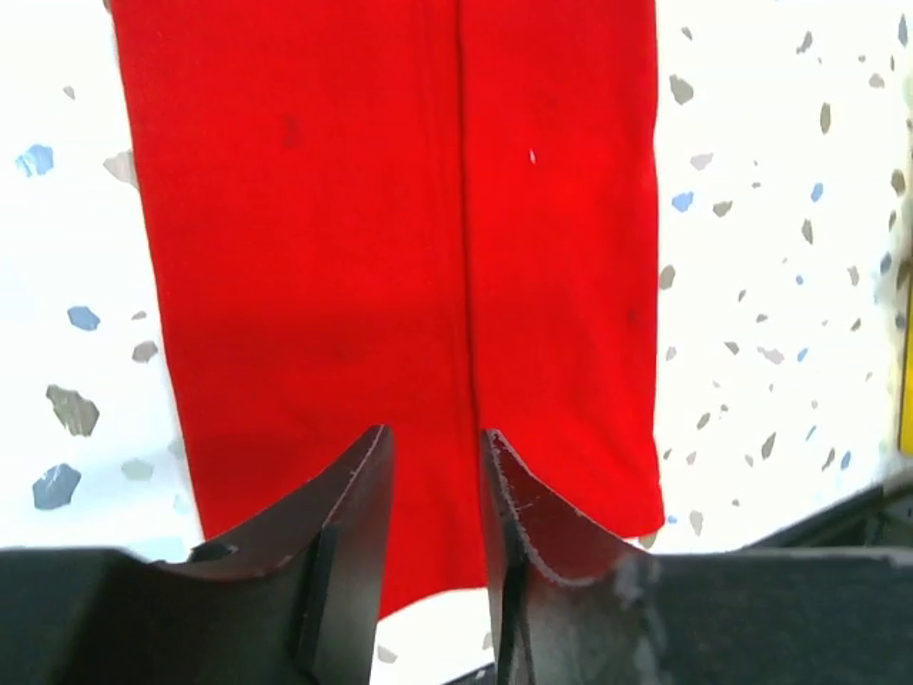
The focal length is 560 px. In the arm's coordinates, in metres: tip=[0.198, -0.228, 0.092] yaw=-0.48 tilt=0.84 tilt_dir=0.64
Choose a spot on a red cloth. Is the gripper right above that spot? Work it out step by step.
Red cloth: pixel (334, 150)
Going straight down, the gripper lands at: (350, 387)
Gap right in the image: about -0.006 m
Gap up in the image: about 0.091 m
Image right, in the arm's axes = (cos(yaw), sin(yaw)) = (cos(-0.48), sin(-0.48)) = (0.887, -0.462)
Image up, in the arm's axes = (-sin(yaw), cos(yaw)) = (0.462, 0.887)
Move = gap right * image right + gap up * image up = -0.006 * (0.887, -0.462) + 0.091 * (0.462, 0.887) = (0.037, 0.083) m
Goal = tip + move = (0.198, -0.228) + (0.037, 0.083) = (0.235, -0.145) m
Distance to move = sqrt(0.037^2 + 0.083^2) = 0.091 m
Lined up (within 0.02 m)? 0.091 >= 0.02, so no
